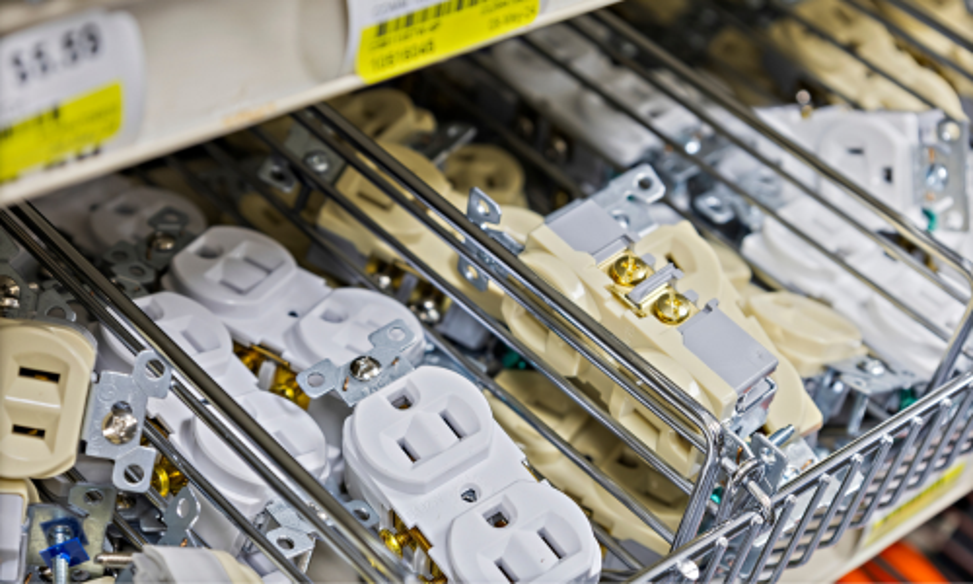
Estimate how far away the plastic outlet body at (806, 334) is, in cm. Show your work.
Opposite edges: (755, 293), (821, 371)
Physical span: about 2.7 cm
Span in pixels = sqrt((821 - 755)^2 + (371 - 293)^2) = 102 px
Focal length: about 2010 px
Depth = focal length * physical span / span in pixels = 2010 * 2.7 / 102 = 53.2 cm
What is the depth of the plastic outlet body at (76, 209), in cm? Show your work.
Opposite edges: (35, 198), (98, 254)
Physical span: about 2.3 cm
Span in pixels = sqrt((98 - 35)^2 + (254 - 198)^2) = 84 px
Depth = focal length * physical span / span in pixels = 2010 * 2.3 / 84 = 55.0 cm
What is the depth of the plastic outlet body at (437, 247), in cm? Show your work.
Opposite edges: (321, 208), (503, 296)
Physical span: about 5.4 cm
Span in pixels = sqrt((503 - 321)^2 + (296 - 208)^2) = 202 px
Depth = focal length * physical span / span in pixels = 2010 * 5.4 / 202 = 53.7 cm
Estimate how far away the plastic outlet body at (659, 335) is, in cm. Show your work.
Opposite edges: (537, 225), (796, 439)
Physical span: about 8.3 cm
Span in pixels = sqrt((796 - 537)^2 + (439 - 225)^2) = 336 px
Depth = focal length * physical span / span in pixels = 2010 * 8.3 / 336 = 49.7 cm
